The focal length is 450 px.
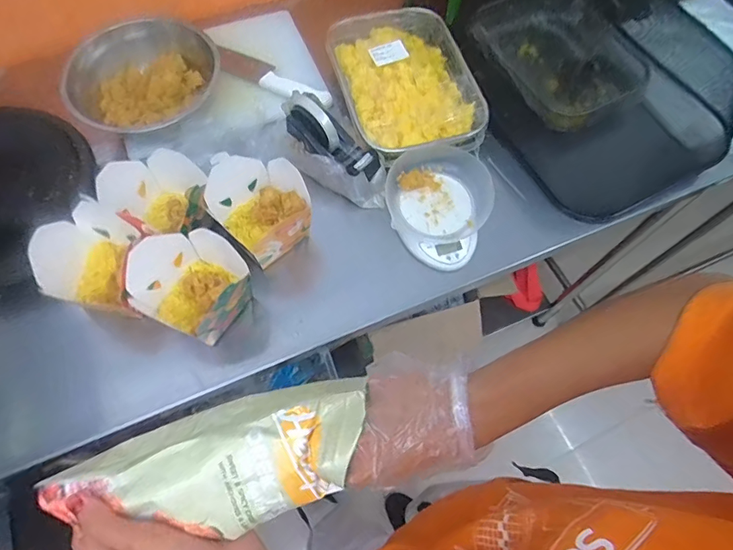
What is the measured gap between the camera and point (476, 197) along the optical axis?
0.681 meters

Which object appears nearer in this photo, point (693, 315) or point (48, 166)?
point (693, 315)

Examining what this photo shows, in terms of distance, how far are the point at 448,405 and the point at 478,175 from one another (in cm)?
46.4

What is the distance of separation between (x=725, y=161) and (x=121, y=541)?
39.35 inches

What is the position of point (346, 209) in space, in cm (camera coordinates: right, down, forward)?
(-3.1, -10.3, 70.7)

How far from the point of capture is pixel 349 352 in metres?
1.165

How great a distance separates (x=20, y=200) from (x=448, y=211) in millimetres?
627

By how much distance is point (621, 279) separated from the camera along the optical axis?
133.4cm

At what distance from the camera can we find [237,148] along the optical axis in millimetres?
708

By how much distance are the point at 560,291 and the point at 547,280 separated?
2.52 inches

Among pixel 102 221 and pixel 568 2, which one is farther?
pixel 568 2

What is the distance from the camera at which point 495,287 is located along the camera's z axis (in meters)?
1.431

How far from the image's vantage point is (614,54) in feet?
2.528

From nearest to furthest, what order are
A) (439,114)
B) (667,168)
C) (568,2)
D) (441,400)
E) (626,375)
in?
(441,400)
(626,375)
(439,114)
(568,2)
(667,168)

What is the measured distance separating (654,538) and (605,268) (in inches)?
47.50

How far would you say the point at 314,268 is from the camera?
2.364ft

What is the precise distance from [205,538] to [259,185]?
48.6 centimetres

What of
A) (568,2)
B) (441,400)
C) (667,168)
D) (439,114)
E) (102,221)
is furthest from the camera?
(667,168)

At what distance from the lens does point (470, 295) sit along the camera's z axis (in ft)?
3.923

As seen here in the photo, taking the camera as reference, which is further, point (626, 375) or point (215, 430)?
point (626, 375)

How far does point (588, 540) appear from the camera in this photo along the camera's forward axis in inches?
10.05

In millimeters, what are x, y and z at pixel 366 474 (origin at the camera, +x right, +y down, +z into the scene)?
(0, 126, 283)

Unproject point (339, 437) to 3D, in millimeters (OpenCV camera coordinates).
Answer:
(-17, 103, 285)
